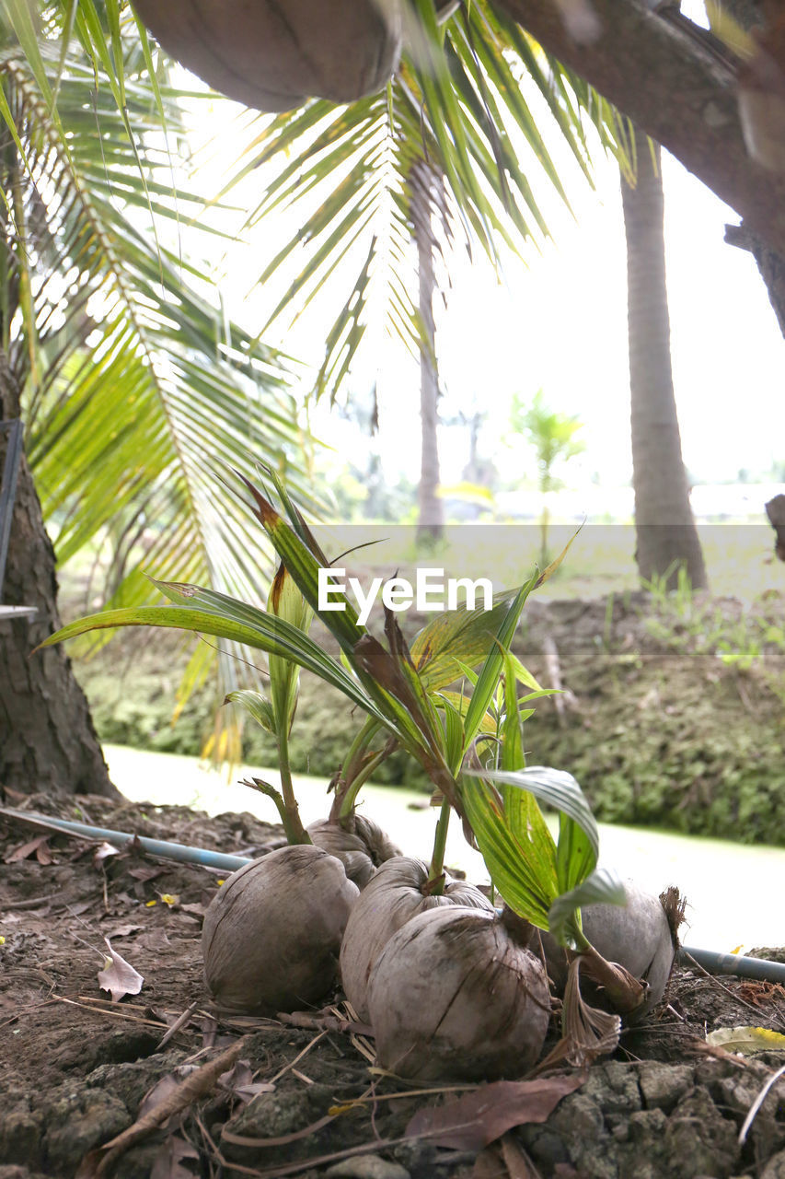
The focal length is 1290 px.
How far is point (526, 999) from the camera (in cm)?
161.7
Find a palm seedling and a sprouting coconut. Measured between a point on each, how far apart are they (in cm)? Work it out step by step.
Palm seedling: pixel (462, 787), depth ≈ 171.6 cm
Sprouting coconut: pixel (458, 998), depth ≈ 159.0 cm
Offset across the image ≈ 24.0 cm
Depth offset = 171.6 - 159.0 = 12.6 cm
Total distance = √(offset across the image² + depth offset²) = √(24.0² + 12.6²) = 27.1 cm
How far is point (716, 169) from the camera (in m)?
1.534
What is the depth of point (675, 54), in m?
1.513
